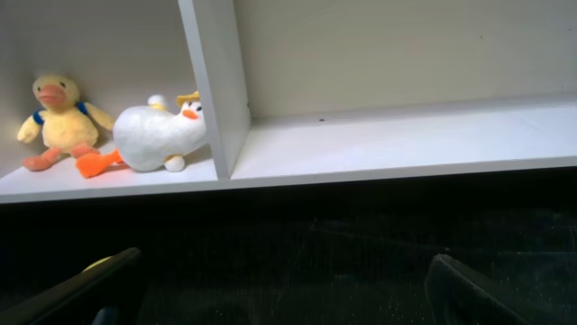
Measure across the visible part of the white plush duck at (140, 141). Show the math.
Physical size ≈ 7.3 cm
Edges: (138, 107), (143, 171)
Apparent size = √((143 − 138)² + (171 − 107)²) = 64 px
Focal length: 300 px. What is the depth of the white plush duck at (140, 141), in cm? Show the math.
Depth = focal length × physical size ÷ apparent size = 300 × 7.3 ÷ 64 = 34.2 cm
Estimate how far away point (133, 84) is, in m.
0.439
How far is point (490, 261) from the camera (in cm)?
29.6
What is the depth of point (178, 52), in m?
0.420
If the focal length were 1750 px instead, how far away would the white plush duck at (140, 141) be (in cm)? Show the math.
Depth = focal length × physical size ÷ apparent size = 1750 × 7.3 ÷ 64 = 199.6 cm
